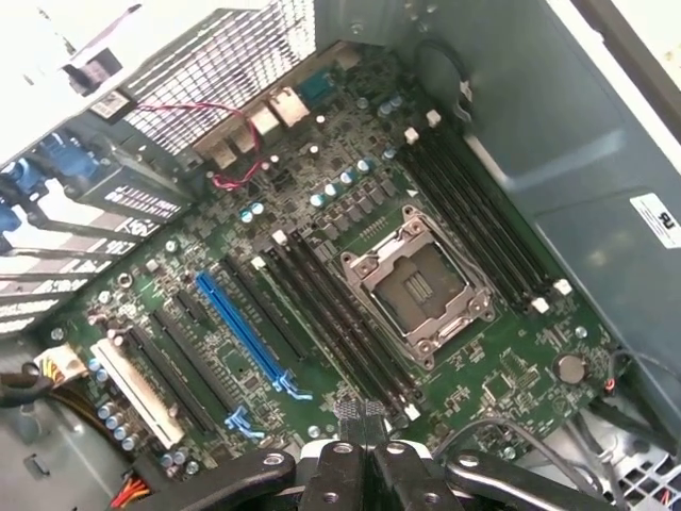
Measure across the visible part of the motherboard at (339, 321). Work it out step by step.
Real size ≈ 30.7 cm
Opposite edges: (158, 459), (504, 196)
Size in the image = √((504 − 158)² + (459 − 196)²) = 435 px
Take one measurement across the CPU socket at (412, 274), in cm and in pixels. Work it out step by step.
Real size ≈ 8.4 cm
Opposite edges: (384, 238), (458, 332)
Size in the image = √((458 − 384)² + (332 − 238)²) = 120 px
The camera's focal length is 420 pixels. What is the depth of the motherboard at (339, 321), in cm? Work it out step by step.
Depth = focal length × real size ÷ size in the image = 420 × 30.7 ÷ 435 = 29.6 cm
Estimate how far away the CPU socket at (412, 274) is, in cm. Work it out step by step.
Depth = focal length × real size ÷ size in the image = 420 × 8.4 ÷ 120 = 29.4 cm
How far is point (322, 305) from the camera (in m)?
0.298
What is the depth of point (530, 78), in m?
0.207
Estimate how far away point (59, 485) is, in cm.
23.6
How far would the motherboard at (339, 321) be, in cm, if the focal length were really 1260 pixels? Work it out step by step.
Depth = focal length × real size ÷ size in the image = 1260 × 30.7 ÷ 435 = 88.9 cm
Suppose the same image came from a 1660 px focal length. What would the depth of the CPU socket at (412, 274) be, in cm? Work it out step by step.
Depth = focal length × real size ÷ size in the image = 1660 × 8.4 ÷ 120 = 116.2 cm
